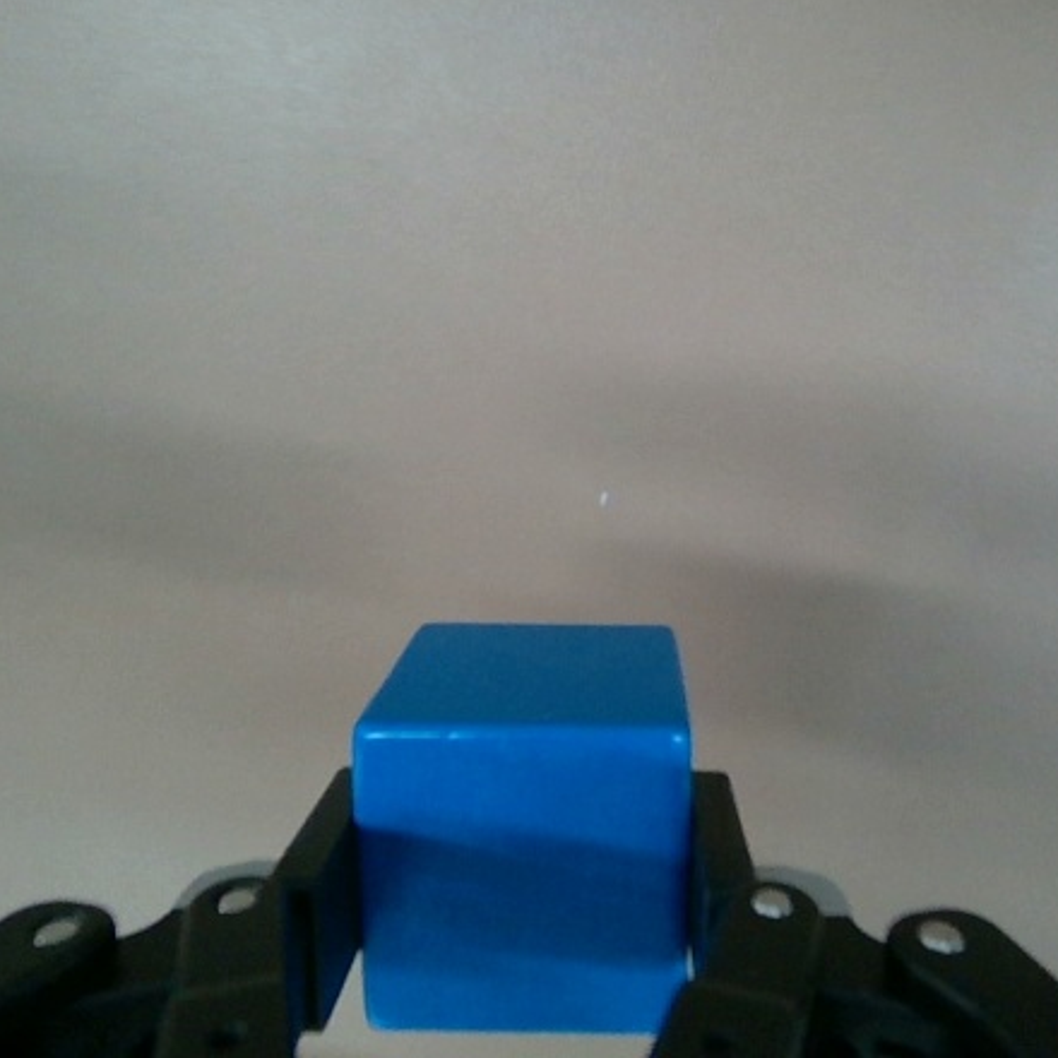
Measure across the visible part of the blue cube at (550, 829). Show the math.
Actual size: about 4.7 cm
Opposite edges: (359, 829), (688, 829)
Size in pixels = 688 - 359 = 329 px
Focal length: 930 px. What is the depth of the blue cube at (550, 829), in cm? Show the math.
Distance = focal length * actual size / size in pixels = 930 * 4.7 / 329 = 13.3 cm
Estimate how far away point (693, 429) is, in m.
0.325
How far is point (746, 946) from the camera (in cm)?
10.6
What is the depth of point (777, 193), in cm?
30.3
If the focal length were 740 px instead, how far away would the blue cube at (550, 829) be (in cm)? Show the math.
Distance = focal length * actual size / size in pixels = 740 * 4.7 / 329 = 10.6 cm
